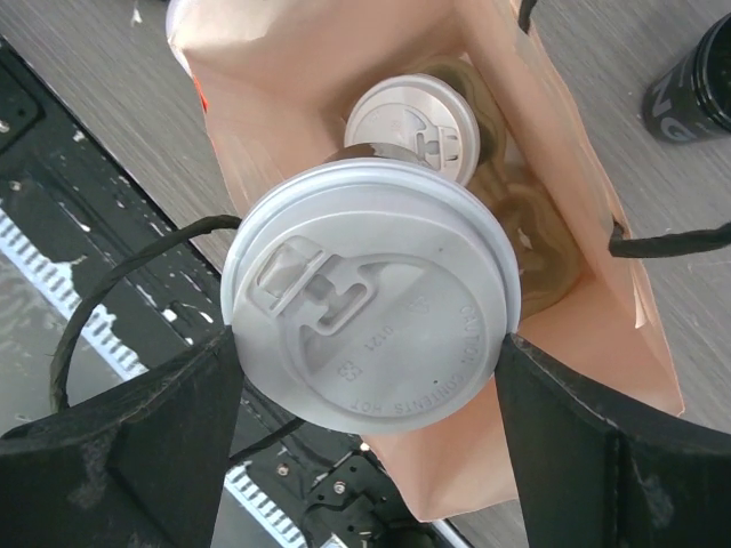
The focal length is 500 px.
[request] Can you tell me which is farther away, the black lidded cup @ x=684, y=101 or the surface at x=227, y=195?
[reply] surface at x=227, y=195
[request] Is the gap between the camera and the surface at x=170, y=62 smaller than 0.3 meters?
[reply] No
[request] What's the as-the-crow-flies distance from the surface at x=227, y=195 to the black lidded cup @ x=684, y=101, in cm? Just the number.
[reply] 37.4
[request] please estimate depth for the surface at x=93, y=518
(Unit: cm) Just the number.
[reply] 6.8
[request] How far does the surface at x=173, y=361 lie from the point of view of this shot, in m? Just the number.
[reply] 0.114
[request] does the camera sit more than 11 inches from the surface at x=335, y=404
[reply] No
